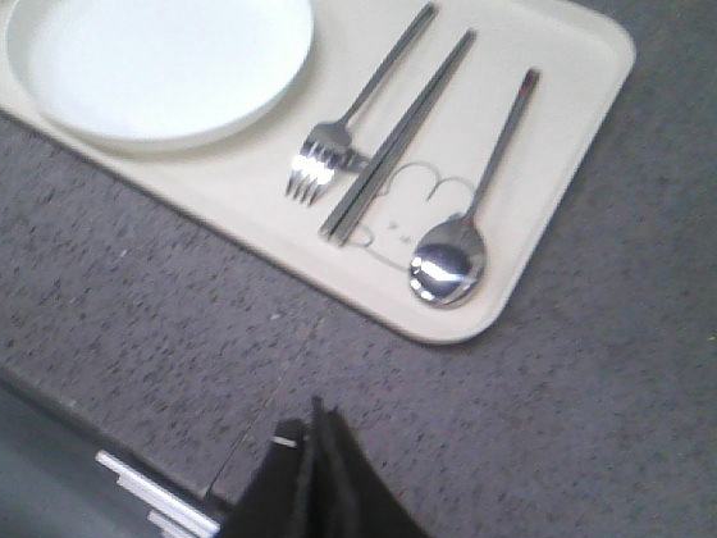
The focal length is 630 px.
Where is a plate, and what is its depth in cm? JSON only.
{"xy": [160, 62], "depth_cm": 39.5}
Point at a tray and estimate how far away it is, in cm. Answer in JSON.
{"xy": [563, 142], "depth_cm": 37.5}
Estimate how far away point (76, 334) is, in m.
0.309
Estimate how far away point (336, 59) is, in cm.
40.3
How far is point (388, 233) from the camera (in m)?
0.342
